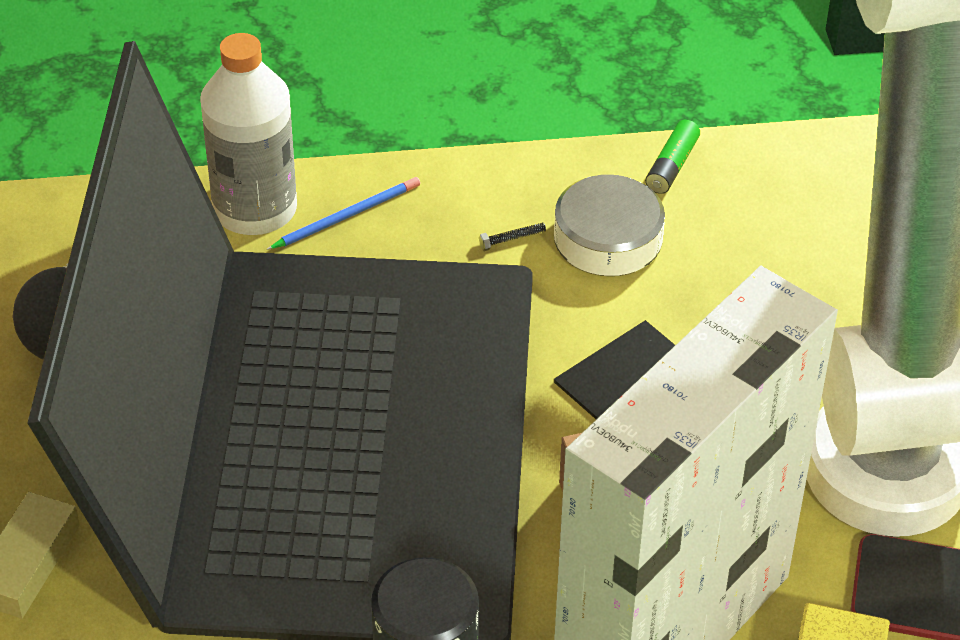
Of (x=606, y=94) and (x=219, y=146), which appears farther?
(x=606, y=94)

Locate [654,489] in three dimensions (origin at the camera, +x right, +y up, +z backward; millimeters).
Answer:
(97, -94, -1248)

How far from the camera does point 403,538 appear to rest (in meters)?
1.545

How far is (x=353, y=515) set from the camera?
1.558 metres

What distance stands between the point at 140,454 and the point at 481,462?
24.7cm

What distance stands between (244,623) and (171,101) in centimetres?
143.6

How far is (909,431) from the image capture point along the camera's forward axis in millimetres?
1497

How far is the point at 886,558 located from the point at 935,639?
68 millimetres

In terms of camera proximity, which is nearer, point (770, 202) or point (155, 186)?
point (155, 186)

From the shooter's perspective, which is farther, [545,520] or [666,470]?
[545,520]

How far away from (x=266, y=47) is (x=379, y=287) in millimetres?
1257

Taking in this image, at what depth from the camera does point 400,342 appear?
1.668 metres

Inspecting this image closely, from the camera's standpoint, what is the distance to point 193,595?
1.511m

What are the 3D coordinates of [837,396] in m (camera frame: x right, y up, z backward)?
(0.243, -0.052, -1.528)

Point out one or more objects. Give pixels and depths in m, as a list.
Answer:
- bottle (248, 141): 1.686 m
- can (609, 225): 1.721 m

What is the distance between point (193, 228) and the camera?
1.649 m

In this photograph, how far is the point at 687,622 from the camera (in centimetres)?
141.3

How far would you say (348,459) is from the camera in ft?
5.219
